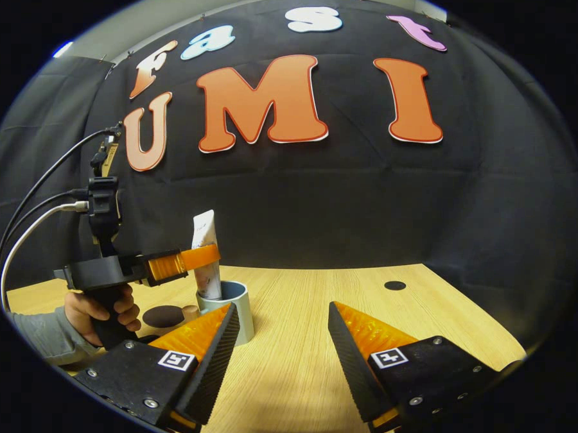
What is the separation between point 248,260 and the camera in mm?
627

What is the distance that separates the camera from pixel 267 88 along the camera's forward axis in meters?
0.449

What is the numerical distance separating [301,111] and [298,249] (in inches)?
16.72

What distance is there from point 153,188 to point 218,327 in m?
0.713

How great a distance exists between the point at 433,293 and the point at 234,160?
638 mm

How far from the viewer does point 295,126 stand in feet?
1.550

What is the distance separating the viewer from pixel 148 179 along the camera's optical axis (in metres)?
0.620

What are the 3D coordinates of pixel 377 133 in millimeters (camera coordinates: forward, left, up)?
(439, -221, 234)

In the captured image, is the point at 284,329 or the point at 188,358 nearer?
the point at 188,358

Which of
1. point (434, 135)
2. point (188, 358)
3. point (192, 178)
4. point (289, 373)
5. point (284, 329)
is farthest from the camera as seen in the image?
point (192, 178)

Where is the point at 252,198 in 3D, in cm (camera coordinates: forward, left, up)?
(56.2, 10.0, 5.7)

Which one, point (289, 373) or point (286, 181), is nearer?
point (289, 373)

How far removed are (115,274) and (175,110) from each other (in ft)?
2.100

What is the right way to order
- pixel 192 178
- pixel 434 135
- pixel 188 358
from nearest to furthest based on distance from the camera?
1. pixel 188 358
2. pixel 434 135
3. pixel 192 178

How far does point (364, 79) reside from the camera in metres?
0.394

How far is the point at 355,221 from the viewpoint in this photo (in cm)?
52.4

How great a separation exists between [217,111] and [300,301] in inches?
23.83

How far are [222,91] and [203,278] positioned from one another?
0.563m

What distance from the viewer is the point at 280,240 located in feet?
1.917

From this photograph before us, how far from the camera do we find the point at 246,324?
26.9 centimetres

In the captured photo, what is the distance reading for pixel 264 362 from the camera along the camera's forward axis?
21.8 cm

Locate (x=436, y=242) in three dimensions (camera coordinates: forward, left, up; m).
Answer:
(0.485, -0.433, -0.083)
